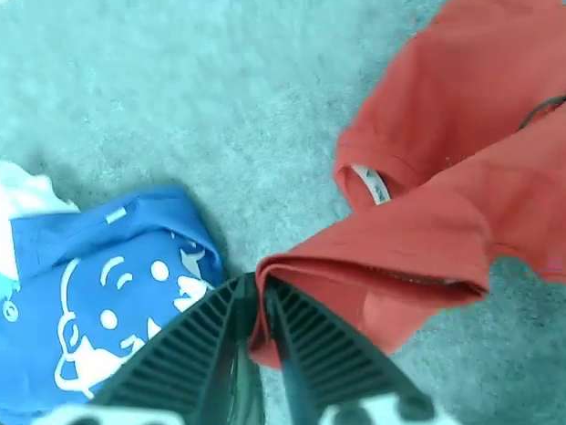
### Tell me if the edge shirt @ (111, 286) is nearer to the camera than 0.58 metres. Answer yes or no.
yes

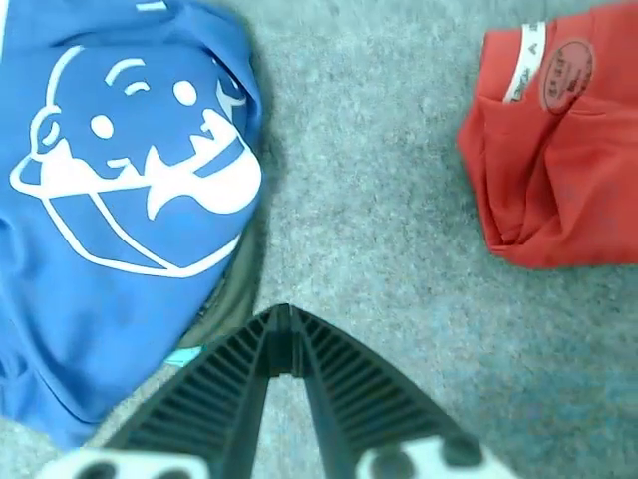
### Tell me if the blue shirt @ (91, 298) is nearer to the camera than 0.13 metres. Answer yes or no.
no

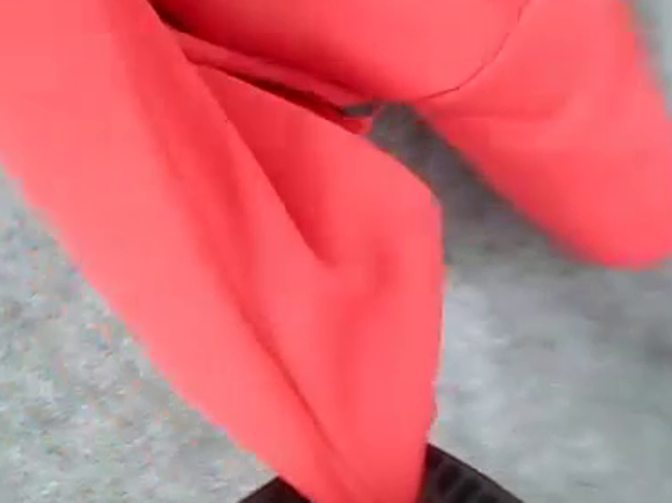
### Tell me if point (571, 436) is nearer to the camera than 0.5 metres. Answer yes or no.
yes

